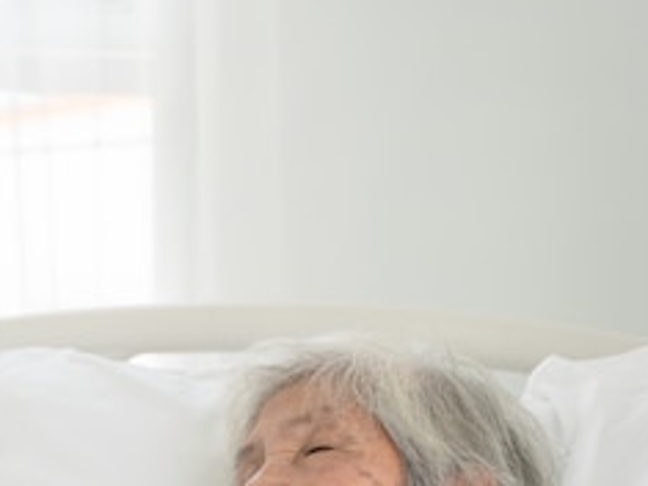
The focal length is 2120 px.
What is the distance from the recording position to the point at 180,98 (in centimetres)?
278

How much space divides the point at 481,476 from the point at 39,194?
115cm

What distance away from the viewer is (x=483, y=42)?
2.72 m

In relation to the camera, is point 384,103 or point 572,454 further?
point 384,103

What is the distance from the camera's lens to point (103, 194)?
2805mm

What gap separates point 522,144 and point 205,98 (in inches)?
16.1

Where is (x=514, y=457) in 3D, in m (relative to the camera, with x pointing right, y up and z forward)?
(0.16, -0.19, 1.85)

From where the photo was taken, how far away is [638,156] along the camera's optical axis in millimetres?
2718

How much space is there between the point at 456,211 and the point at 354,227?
134 mm

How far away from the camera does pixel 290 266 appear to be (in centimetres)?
281

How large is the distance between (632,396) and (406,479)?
0.91 feet

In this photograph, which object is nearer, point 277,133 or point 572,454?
point 572,454

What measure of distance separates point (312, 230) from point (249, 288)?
11 centimetres

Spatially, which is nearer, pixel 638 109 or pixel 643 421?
pixel 643 421

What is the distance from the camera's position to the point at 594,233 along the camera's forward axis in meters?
2.75

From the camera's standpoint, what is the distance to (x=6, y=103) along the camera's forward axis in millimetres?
2769

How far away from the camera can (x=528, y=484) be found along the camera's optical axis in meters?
1.86

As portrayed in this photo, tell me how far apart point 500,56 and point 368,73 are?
168 mm

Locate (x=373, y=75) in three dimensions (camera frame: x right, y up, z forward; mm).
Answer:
(62, 213, 2746)

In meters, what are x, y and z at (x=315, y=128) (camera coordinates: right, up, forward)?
(-0.01, 0.15, 2.77)

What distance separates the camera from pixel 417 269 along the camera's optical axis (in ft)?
9.15
